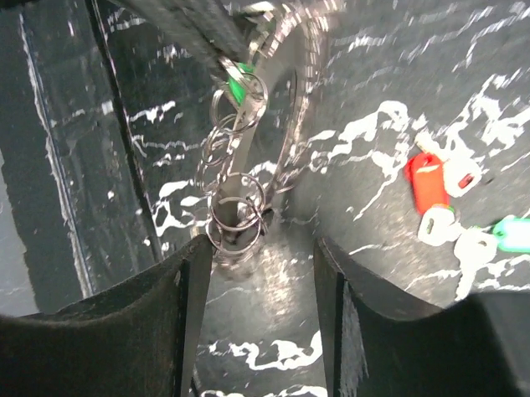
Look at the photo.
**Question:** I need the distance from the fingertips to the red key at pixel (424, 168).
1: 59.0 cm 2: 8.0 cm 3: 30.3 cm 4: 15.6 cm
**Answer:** 4

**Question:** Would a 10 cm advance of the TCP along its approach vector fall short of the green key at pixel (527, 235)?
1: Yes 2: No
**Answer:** 2

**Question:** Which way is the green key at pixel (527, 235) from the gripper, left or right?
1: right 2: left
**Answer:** 1

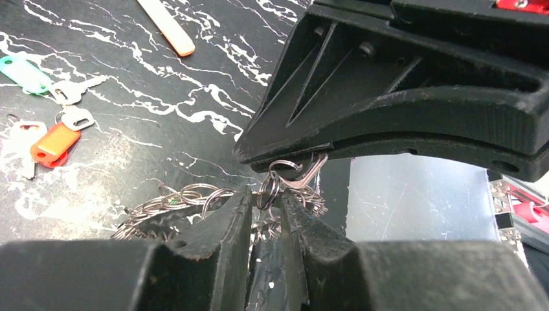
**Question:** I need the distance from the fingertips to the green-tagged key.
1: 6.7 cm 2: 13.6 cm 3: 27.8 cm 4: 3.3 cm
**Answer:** 3

